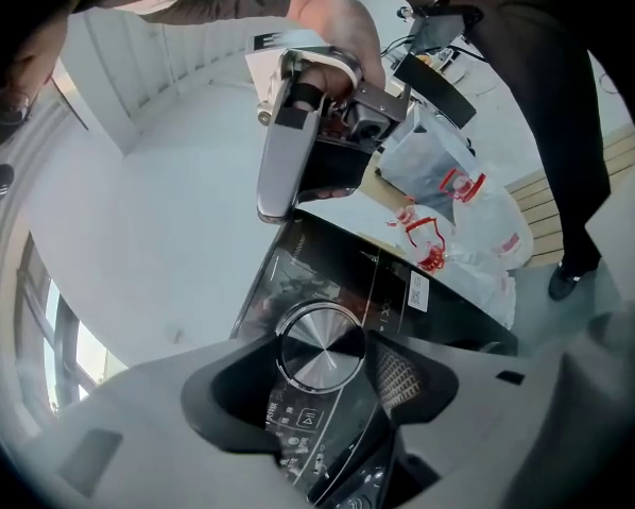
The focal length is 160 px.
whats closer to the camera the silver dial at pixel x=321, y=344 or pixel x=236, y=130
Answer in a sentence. Of the silver dial at pixel x=321, y=344 and pixel x=236, y=130, the one in front from the camera's view is the silver dial at pixel x=321, y=344.
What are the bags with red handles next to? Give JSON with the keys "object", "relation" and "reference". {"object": "bags with red handles", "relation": "next to", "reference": "black appliance"}
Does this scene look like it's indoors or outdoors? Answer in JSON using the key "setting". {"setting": "indoors"}
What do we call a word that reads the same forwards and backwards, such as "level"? It is called a palindrome.
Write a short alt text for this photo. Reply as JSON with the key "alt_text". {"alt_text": "Wide-angle view from a gripper facing a glossy black appliance with a round metal knob, with a hand and a person's leg nearby."}
